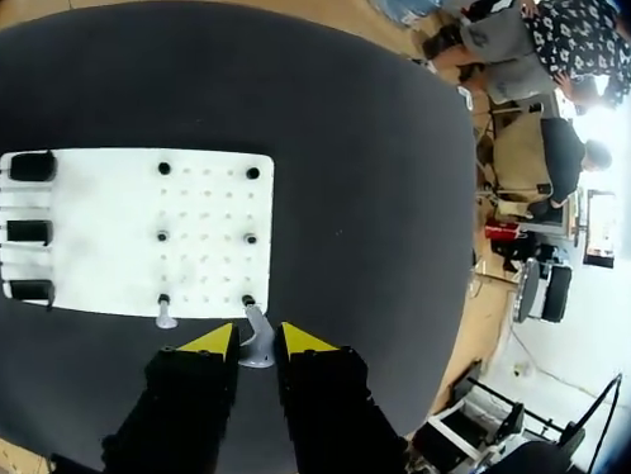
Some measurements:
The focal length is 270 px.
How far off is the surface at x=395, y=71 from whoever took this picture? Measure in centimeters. 31.0
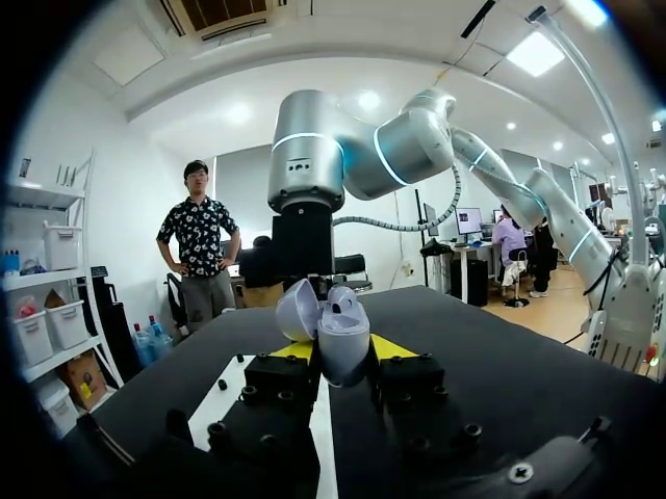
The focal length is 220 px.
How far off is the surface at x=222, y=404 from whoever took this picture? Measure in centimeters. 18.2
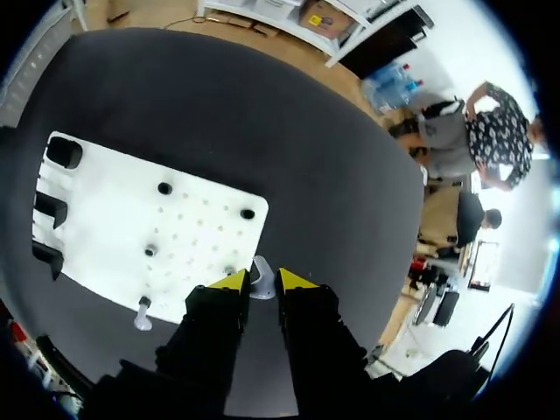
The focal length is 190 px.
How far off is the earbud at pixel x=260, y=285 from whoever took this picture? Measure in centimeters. 9.6
